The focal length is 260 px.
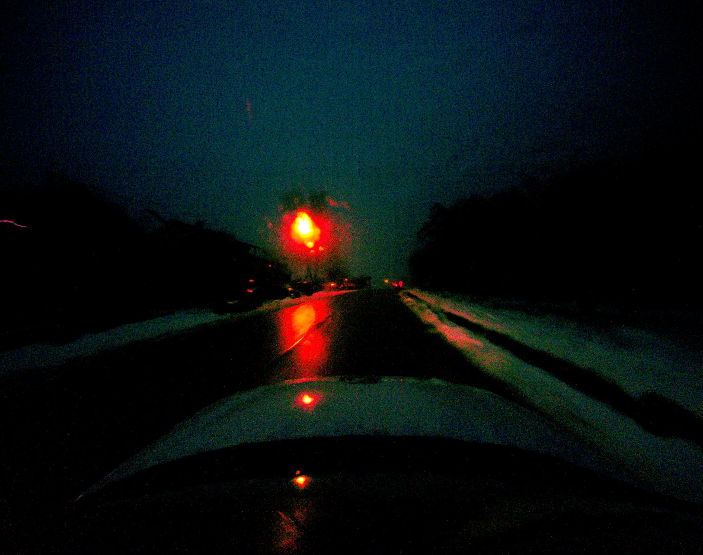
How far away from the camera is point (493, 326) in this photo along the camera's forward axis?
7220 mm

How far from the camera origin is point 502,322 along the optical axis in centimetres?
730

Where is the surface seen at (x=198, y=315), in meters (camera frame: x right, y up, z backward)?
(-5.96, -1.48, -9.90)

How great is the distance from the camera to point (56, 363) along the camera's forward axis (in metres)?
4.53

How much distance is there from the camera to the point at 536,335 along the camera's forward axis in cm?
569

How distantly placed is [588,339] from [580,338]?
0.55ft

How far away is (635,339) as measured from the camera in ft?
20.5

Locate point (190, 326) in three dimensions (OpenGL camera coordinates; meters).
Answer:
(-5.02, -1.51, -7.96)

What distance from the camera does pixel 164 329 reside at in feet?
23.7

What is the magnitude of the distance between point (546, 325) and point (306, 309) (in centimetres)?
1032

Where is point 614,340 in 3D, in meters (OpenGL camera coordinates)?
(5.40, -1.33, -5.49)

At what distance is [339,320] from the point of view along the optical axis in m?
9.54

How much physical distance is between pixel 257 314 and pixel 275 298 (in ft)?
28.2

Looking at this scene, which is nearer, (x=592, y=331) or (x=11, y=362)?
(x=11, y=362)

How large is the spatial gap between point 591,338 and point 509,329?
1507mm

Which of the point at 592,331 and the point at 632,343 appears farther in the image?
the point at 592,331

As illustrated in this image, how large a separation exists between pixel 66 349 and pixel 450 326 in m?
8.54

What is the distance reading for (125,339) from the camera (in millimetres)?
6057

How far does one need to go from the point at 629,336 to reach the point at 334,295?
22.3 meters

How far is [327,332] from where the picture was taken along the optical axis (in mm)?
7593

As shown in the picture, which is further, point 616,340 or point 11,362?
point 616,340

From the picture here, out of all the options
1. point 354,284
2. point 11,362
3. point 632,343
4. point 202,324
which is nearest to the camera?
point 11,362

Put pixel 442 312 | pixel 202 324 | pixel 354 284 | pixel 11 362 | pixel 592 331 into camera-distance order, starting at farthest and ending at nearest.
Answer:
pixel 354 284
pixel 442 312
pixel 202 324
pixel 592 331
pixel 11 362
